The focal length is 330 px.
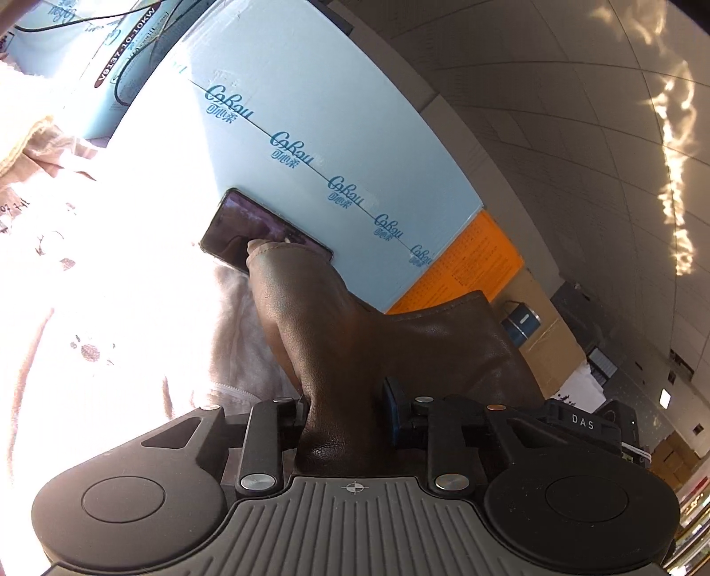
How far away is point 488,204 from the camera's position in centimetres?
440.5

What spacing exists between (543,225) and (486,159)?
1.449 meters

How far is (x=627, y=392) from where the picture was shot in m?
4.507

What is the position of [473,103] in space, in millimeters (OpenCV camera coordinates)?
(1306, -2261, 3038)

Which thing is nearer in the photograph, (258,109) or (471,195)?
(258,109)

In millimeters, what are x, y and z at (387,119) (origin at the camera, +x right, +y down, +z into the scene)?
(35, -209, 331)

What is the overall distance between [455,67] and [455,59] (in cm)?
13.7

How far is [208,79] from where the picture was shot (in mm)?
231

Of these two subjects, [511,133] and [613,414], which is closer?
[613,414]

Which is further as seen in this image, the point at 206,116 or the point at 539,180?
the point at 539,180

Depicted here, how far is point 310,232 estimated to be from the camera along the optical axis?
14.94 inches

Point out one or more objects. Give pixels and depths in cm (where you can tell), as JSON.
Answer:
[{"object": "light blue carton", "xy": [337, 132], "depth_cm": 31.9}, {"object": "sheet", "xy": [111, 265]}, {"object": "phone", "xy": [262, 231]}, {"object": "dark brown leather-like garment", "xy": [337, 336]}]

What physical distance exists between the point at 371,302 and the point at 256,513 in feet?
1.474

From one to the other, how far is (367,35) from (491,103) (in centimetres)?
163.4

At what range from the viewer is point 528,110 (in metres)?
2.364

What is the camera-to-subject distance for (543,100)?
2.035m

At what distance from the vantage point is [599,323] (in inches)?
203.26

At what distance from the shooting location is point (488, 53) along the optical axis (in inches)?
79.46
